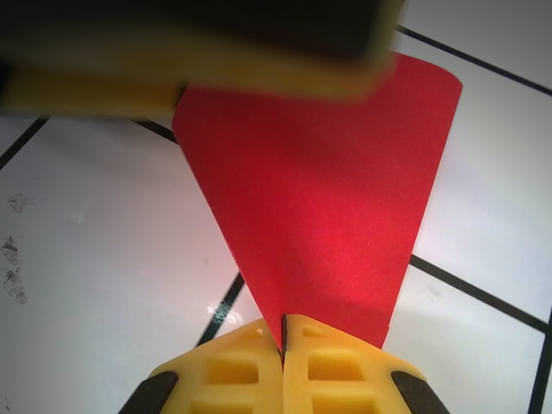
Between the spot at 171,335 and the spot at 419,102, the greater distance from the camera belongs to the spot at 419,102.
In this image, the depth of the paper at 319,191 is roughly 12.5 centimeters.
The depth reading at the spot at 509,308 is 11.5 centimeters.
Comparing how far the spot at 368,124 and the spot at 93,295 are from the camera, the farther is the spot at 368,124.
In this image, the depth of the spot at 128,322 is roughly 10.9 centimeters.
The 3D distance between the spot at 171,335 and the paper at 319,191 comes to 7.0 centimeters.
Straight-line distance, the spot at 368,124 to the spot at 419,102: 2.5 centimeters.
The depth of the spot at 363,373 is 6.5 centimeters.
